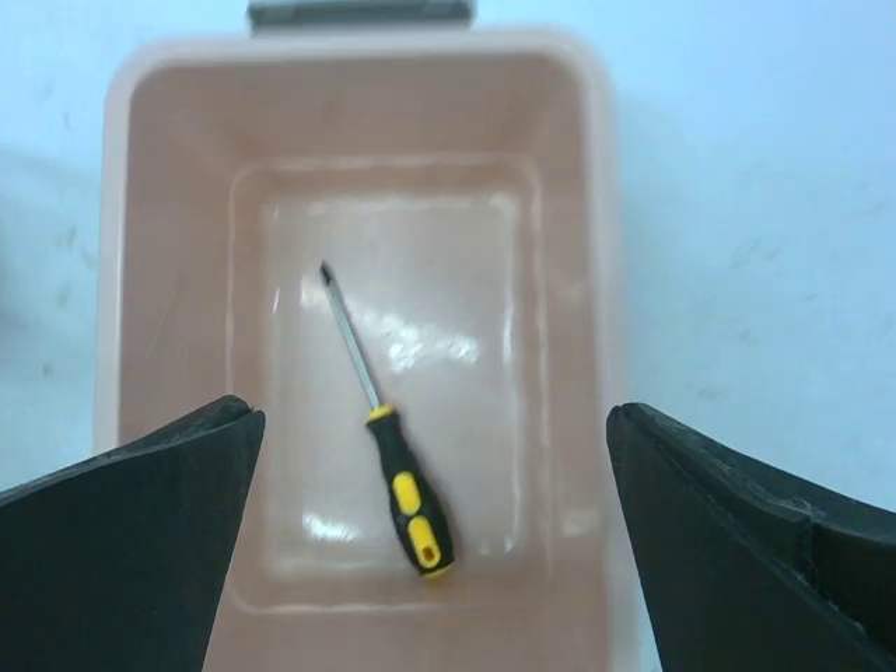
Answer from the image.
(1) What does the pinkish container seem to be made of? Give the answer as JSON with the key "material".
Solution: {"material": "plastic"}
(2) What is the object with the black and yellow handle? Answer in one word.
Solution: Screwdriver
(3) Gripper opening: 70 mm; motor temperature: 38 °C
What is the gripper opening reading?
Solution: The gripper opening is 70 mm.
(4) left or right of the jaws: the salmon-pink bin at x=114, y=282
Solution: Left.
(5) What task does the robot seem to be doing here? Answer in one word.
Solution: Picking
